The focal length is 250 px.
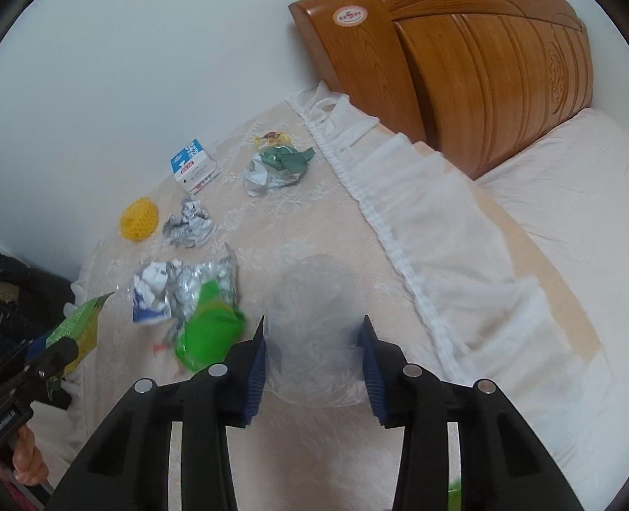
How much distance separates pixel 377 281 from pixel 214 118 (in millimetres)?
426

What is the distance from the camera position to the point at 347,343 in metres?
0.100

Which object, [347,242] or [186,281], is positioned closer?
[347,242]

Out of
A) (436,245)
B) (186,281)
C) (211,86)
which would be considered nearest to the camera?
(436,245)

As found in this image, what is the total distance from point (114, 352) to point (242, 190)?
12.38 inches

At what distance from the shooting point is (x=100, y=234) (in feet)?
1.508

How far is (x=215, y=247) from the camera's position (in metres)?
0.291

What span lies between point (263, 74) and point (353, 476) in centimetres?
56.7

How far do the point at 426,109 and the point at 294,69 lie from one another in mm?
258

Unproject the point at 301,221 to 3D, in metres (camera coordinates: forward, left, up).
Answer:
(0.263, 0.014, 0.035)

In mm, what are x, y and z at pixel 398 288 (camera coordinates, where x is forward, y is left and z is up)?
(191, -66, -26)

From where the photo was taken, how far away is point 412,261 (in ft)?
0.635

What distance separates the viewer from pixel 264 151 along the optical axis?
280 mm

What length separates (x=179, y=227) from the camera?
0.292m

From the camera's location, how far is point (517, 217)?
461 mm

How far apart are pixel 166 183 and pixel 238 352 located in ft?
1.564

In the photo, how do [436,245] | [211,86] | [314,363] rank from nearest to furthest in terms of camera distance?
1. [314,363]
2. [436,245]
3. [211,86]

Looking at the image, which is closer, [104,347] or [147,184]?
[104,347]

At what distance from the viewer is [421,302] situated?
176 mm

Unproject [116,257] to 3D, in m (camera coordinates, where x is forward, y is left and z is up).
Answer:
(0.390, 0.388, -0.001)

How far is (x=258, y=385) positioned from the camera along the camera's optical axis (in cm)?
8.3

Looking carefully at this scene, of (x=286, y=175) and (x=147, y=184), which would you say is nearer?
(x=286, y=175)

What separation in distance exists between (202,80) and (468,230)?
0.465 m
